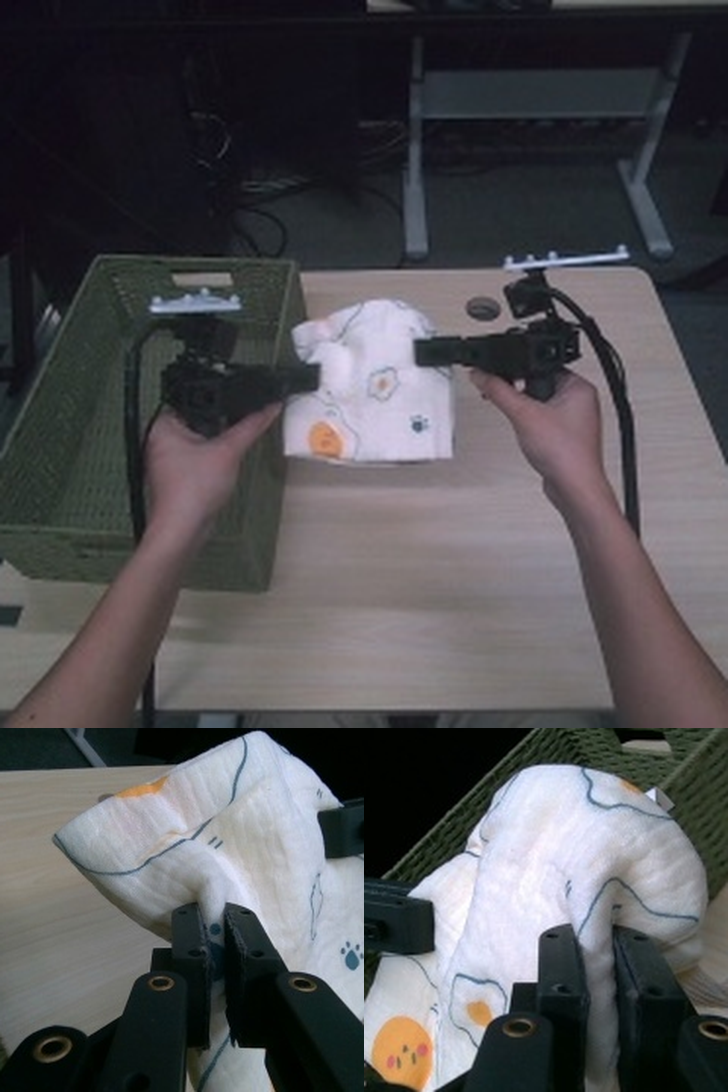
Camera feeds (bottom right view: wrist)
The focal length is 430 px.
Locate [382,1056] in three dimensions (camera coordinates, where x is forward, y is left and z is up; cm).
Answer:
(18.5, 7.2, -6.5)

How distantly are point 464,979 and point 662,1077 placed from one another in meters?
0.059

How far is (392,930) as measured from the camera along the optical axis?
0.170m

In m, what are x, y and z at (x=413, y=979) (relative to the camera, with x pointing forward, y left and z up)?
(0.180, 0.056, -0.030)

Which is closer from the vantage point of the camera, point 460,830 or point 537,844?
point 537,844

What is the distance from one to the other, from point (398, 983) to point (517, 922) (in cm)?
10.3

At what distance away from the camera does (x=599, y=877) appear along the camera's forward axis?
0.090 meters

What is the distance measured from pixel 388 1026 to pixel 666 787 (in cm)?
23.6

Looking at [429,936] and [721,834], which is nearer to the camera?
[429,936]

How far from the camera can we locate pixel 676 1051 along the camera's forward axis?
73 mm

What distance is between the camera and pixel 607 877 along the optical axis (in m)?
0.091

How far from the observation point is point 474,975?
0.113m

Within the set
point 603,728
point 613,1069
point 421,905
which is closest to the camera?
point 613,1069

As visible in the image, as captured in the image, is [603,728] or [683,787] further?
[603,728]

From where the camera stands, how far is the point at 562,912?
97 mm

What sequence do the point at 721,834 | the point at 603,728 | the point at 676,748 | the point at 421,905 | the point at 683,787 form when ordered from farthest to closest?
1. the point at 603,728
2. the point at 676,748
3. the point at 721,834
4. the point at 683,787
5. the point at 421,905

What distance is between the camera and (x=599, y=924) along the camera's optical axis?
8.9cm

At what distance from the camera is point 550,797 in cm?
10.1

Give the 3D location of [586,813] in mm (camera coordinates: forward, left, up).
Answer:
(95, -9, 21)

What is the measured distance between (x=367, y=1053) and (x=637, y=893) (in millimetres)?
157

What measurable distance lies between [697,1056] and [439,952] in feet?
0.415

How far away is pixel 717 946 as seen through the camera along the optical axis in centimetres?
33.6

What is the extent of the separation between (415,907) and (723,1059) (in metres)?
0.132
